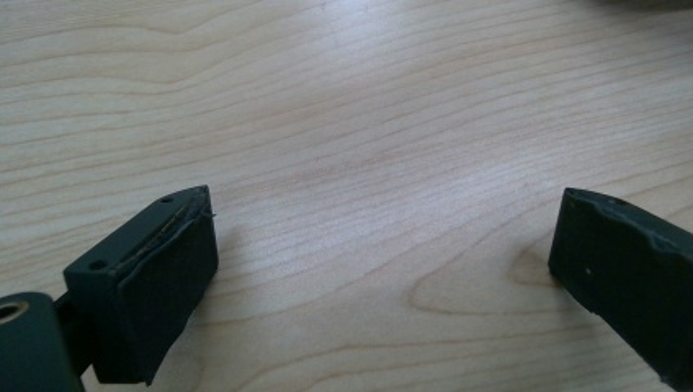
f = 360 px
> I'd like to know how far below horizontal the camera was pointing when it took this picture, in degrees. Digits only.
65
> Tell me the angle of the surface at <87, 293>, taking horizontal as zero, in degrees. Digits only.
42
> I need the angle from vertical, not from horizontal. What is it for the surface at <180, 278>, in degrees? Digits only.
3
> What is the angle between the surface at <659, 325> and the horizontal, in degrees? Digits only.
85
